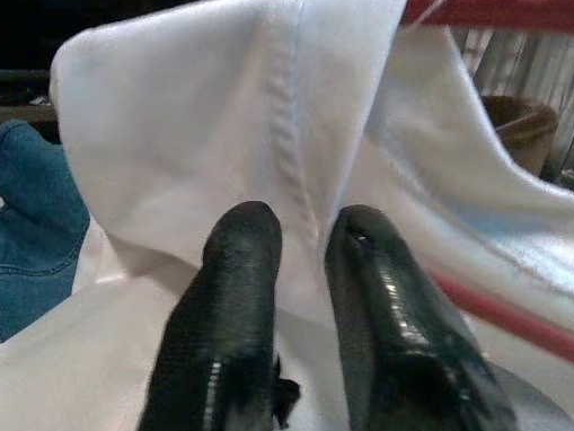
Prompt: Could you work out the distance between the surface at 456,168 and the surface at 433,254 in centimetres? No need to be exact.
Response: Approximately 2 cm.

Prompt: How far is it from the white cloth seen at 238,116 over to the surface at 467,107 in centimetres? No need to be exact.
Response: It comes to 5 cm.

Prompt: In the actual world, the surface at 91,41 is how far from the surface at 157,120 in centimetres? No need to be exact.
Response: approx 3 cm

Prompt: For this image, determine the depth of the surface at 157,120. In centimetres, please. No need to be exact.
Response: Its depth is about 12 cm.

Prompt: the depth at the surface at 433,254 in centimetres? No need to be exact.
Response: The camera is 11 cm from the surface at 433,254.

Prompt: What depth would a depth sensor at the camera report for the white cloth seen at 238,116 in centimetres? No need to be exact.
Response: Approximately 10 cm.

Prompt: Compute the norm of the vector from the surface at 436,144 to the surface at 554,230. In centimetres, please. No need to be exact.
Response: It's about 3 cm.

